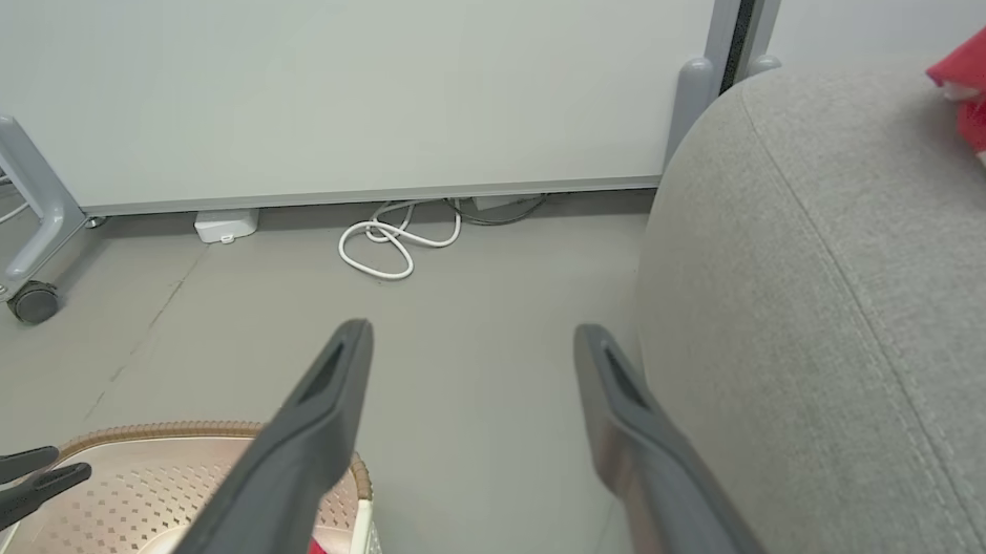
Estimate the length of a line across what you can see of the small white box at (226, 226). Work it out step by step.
Physical size ≈ 9.8 cm
Edge pixels: (195, 228), (257, 225)
Size in pixels = √((257 − 195)² + (228 − 225)²) = 62 px
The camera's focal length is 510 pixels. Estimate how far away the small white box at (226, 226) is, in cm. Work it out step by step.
Distance from the camera = focal length × physical size / size in pixels = 510 × 9.8 / 62 = 80.6 cm
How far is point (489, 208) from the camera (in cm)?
82.3
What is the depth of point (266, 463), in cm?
7.2
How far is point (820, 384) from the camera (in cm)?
20.2
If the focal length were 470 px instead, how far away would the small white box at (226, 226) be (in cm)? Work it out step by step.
Distance from the camera = focal length × physical size / size in pixels = 470 × 9.8 / 62 = 74.3 cm
